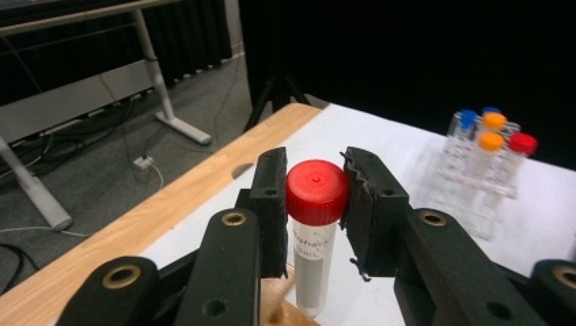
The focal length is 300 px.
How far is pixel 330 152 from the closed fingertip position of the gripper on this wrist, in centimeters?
37.9

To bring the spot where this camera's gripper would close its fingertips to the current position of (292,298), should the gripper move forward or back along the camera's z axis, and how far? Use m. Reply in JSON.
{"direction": "forward", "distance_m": 0.182}

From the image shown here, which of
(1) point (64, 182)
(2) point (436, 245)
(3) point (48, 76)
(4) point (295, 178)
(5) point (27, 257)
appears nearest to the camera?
(2) point (436, 245)

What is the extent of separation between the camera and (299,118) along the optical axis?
61.5cm

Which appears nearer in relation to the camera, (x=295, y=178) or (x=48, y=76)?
(x=295, y=178)

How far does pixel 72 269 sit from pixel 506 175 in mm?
506

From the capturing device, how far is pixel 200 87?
2201mm

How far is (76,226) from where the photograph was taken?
1.199m

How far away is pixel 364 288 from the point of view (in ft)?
0.992

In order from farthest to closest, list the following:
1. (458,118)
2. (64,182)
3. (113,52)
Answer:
(113,52) > (64,182) > (458,118)

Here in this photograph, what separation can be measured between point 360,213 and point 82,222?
4.753 ft

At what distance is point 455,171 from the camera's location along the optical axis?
0.336 meters

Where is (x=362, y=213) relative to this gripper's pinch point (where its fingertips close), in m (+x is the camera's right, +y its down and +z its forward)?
(0.011, 0.006, -0.032)

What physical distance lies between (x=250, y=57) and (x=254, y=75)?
0.095 meters

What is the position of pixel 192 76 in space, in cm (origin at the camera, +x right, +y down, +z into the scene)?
(-77.1, -70.0, 237.1)

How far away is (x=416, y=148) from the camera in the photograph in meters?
0.486

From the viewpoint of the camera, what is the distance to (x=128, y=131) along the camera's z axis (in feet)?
5.742

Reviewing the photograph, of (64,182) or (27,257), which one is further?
(64,182)

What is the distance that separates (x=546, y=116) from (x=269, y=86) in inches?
44.27

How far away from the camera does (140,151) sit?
1.584 m

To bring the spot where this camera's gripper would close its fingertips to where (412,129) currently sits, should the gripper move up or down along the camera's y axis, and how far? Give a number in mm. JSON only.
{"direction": "up", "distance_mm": 68}

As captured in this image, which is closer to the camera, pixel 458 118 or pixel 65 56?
pixel 458 118

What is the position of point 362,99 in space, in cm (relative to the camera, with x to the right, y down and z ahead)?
(29.0, -25.0, 115.6)

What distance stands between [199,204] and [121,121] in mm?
1690

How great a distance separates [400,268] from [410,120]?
104.0 cm

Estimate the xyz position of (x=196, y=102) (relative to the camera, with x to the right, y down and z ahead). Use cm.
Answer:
(-62.9, -41.9, 202.1)

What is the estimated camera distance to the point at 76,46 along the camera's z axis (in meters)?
1.563
